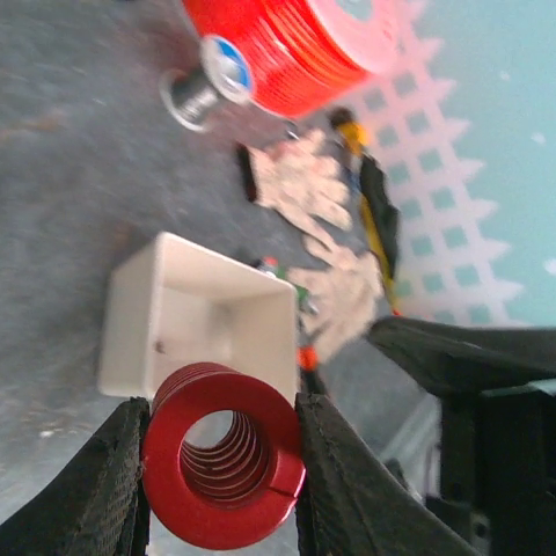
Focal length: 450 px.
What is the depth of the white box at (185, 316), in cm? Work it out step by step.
Actual span ~ 16.0 cm
Endpoints: (106, 314), (295, 320)
Apparent span = sqrt((295 - 106)**2 + (320 - 314)**2) = 189 px
Depth = focal length * actual span / apparent span = 450 * 16.0 / 189 = 38.1 cm
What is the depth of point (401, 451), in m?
0.587
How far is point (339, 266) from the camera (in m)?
0.596
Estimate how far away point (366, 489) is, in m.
0.062
